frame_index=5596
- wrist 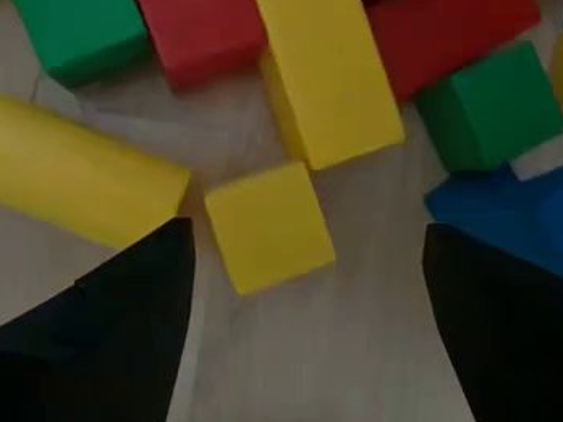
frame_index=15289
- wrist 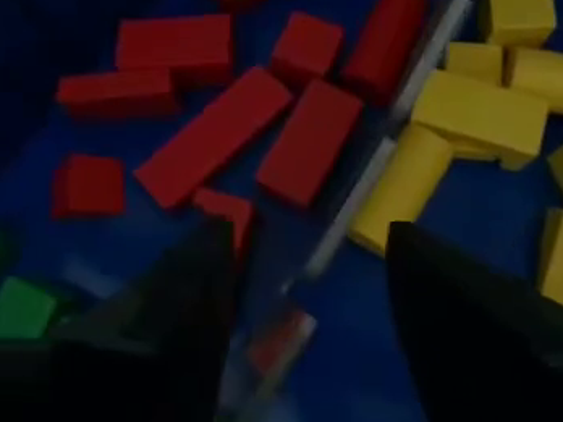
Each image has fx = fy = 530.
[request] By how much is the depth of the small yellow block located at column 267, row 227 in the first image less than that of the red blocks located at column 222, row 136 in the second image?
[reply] 129 millimeters
